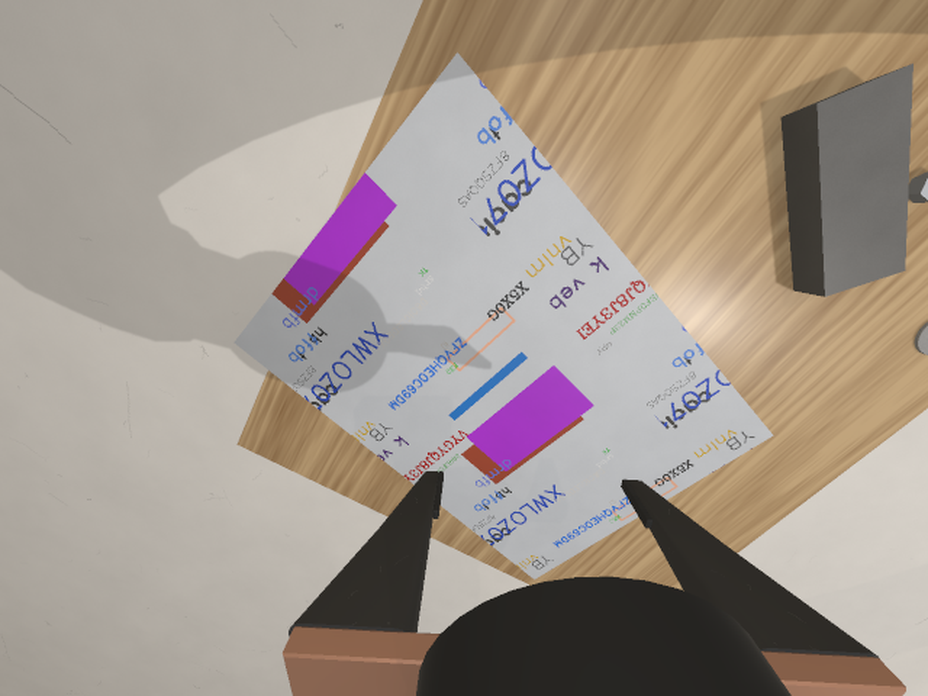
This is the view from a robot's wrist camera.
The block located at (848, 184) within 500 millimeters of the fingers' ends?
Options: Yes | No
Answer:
Yes
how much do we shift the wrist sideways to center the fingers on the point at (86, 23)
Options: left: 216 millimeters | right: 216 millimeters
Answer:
left: 216 millimeters
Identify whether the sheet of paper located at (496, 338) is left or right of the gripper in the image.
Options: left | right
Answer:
left
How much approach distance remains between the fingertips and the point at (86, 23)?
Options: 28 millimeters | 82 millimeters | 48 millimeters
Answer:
82 millimeters
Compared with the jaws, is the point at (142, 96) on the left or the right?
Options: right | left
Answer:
left
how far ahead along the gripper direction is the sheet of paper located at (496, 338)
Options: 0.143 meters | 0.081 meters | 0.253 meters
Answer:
0.081 meters
